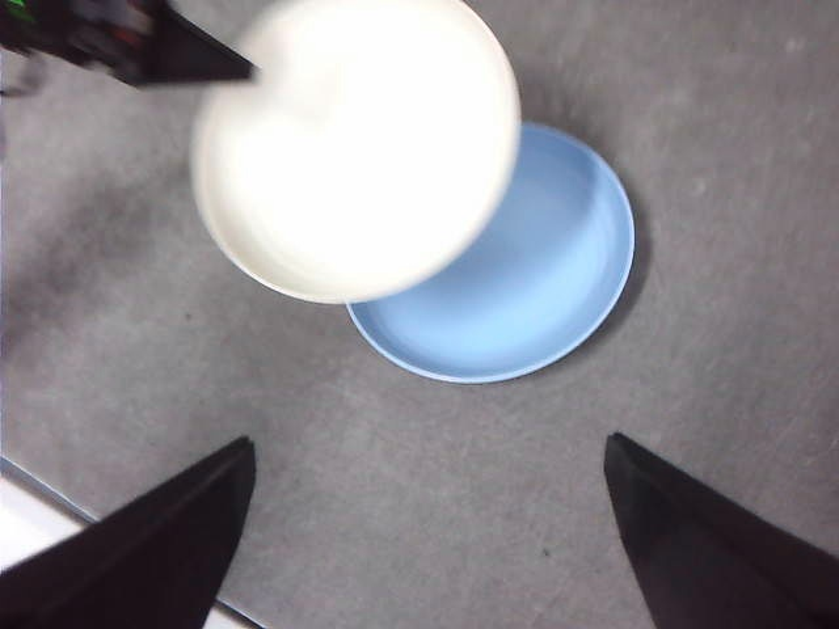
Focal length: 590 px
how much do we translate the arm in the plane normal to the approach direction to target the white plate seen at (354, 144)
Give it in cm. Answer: The move is 4.7cm left and 3.7cm up.
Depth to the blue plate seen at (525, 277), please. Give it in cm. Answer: The depth is 40.4cm.
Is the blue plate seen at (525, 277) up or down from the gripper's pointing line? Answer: It's down in the gripper's frame.
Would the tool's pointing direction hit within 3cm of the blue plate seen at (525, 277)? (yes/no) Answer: No
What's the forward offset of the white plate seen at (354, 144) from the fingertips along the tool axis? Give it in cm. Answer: That'd be 27.5cm.
